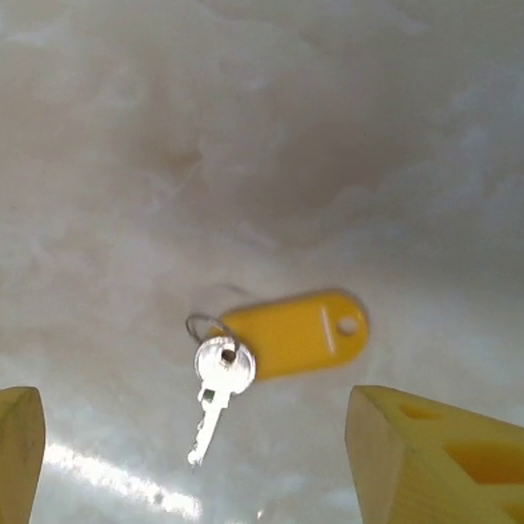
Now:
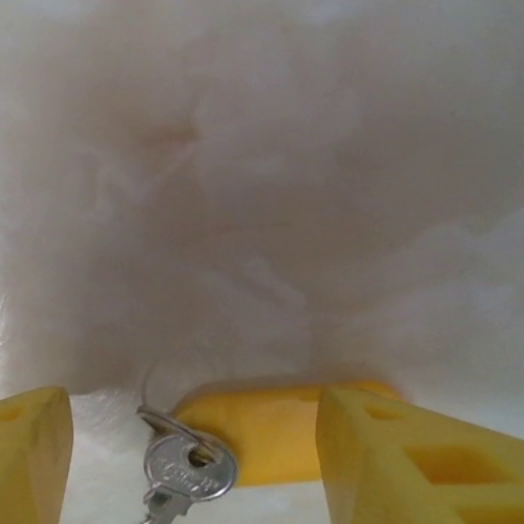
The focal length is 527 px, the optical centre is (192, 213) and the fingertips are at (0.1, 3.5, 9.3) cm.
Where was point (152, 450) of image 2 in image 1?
[198, 354]
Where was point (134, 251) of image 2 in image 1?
[174, 226]
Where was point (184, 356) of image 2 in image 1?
[209, 288]
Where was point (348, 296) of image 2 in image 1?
[305, 238]
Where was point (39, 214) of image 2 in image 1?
[121, 212]
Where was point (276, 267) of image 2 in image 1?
[257, 225]
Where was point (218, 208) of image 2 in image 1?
[217, 195]
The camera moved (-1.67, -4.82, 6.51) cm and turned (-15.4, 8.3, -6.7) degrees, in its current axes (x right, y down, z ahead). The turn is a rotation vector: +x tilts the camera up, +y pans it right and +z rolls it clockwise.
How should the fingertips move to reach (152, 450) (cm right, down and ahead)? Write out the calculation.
Match in image 1: (198, 354)
Lens distortion: small
With the camera's turn undone = (198, 354) rotated by (15.4, -8.3, 6.7) degrees = (114, 205)
Shift in y = 205 - 450 = -245 px
Pixels from centre = 205 - 213 = -8 px
Depth = (focal length × move down - pixels from centre × move ahead) / shift = (527 × (-4.82) - (-8) × 6.51) / (-245) = (-2540.14 - (-52.08)) / (-245) = -2488.06 / (-245) = 10.2 cm
Right of the camera = (x - centre x) × depth / focal length = (152 - 192) × 10.2 / 527 = -0.8 cm
Down from the camera = (y - centre y) × depth / focal length = (450 - 213) × 10.2 / 527 = 4.6 cm
From the fingertips = (right, down, depth) - fingertips = (-0.8, 4.6, 10.2) - (0.1, 3.5, 9.3) = (-0.9, 1.1, 0.9) cm
Between the fingers? maybe
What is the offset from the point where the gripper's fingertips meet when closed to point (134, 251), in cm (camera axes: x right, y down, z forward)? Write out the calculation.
Match in image 1: (174, 226)
Lens distortion: small
With the camera's turn undone = (174, 226) rotated by (15.4, -8.3, 6.7) degrees = (102, 74)
Shift in y = 74 - 251 = -177 px
Pixels from centre = 74 - 213 = -139 px
Depth = (focal length × move down - pixels from centre × move ahead) / shift = (527 × (-4.82) - (-139) × 6.51) / (-177) = (-2540.14 - (-904.89)) / (-177) = -1635.25 / (-177) = 9.2 cm
Right of the camera = (x - centre x) × depth / focal length = (134 - 192) × 9.2 / 527 = -1.0 cm
Down from the camera = (y - centre y) × depth / focal length = (251 - 213) × 9.2 / 527 = 0.7 cm
From the fingertips = (right, down, depth) - fingertips = (-1.0, 0.7, 9.2) - (0.1, 3.5, 9.3) = (-1.1, -2.8, -0.1) cm
Between the fingers? no
